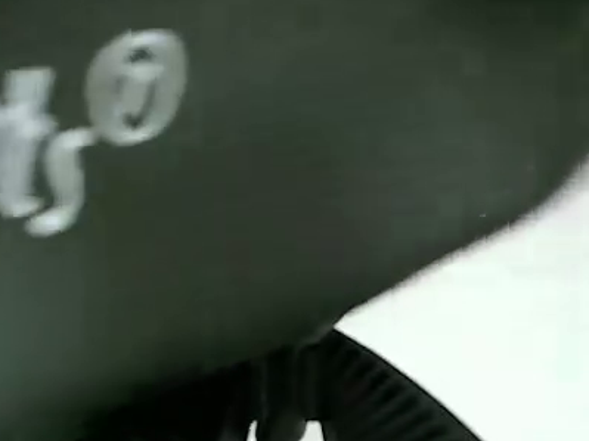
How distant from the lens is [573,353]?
0.14 meters

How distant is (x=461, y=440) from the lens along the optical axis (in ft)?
0.30

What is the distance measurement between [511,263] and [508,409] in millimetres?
43

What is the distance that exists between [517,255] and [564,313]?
21mm

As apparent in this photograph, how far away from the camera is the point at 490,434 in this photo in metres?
0.15

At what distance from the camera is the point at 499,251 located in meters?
0.12

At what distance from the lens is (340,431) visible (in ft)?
0.32

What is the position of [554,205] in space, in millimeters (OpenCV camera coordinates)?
(48, -3, 122)

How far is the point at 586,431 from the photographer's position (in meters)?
0.16

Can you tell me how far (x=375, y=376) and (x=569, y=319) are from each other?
0.173 feet

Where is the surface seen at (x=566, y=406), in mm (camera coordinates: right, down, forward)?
(64, 44, 154)

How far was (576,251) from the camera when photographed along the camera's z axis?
12.8cm

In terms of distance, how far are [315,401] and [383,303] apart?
25 millimetres

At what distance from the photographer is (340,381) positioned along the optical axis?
11.0 cm

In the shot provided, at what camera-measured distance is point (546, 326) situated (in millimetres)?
138

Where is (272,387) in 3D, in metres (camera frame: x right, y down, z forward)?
(-0.004, 0.030, 0.121)
